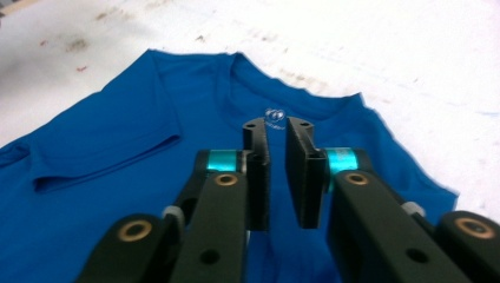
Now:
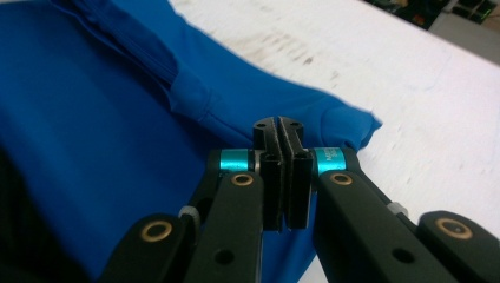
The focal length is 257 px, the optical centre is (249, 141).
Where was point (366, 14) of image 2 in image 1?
out of view
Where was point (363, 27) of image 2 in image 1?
[401, 20]
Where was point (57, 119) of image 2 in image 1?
out of view
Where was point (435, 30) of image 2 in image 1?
out of view
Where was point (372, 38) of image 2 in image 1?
[415, 36]
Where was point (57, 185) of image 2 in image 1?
out of view
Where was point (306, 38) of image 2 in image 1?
[324, 72]
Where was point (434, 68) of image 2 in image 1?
out of view
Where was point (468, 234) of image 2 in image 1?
on the gripper
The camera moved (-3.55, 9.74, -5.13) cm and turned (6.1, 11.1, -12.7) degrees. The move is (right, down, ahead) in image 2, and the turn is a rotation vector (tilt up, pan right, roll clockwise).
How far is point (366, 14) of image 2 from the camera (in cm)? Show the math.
Match in image 1: out of view, so can't triangulate
Depth by eye ≈ 40.7 cm
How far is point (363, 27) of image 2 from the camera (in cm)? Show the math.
Match in image 1: (401, 20)
Lens distortion: small
Corrected for the turn = (401, 20) rotated by (-6.1, -11.1, 12.7) degrees = (353, 87)
Shift in y = 87 - 27 = 60 px
Pixels from centre = 87 - 141 = -54 px
Depth = (focal length * move down - pixels from centre * move ahead) / shift = (257 * 9.74 - (-54) * (-5.13)) / 60 = (2503.18 - 277.02) / 60 = 2226.16 / 60 = 37.1 cm
